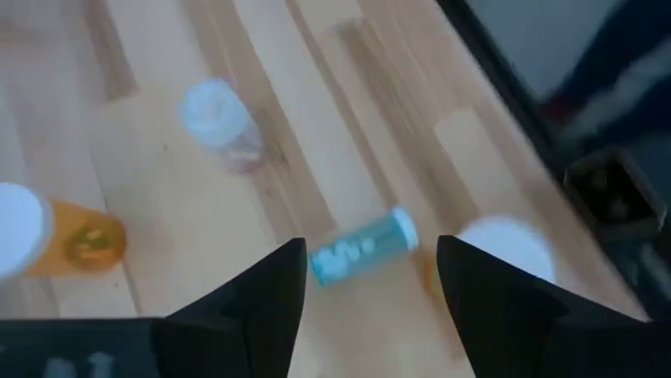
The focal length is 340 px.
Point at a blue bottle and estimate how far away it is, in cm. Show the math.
Pixel: (383, 239)
Edges: (314, 273), (413, 223)
Size in pixels = √((413 − 314)² + (273 − 223)²) = 111 px
Real size ≈ 6.3 cm
Depth = focal length × real size / size in pixels = 340 × 6.3 / 111 = 19.3 cm
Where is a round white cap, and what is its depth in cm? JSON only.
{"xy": [499, 234], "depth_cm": 14.6}
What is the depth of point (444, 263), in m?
0.099
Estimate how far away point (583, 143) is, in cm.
21.2
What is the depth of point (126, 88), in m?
0.246
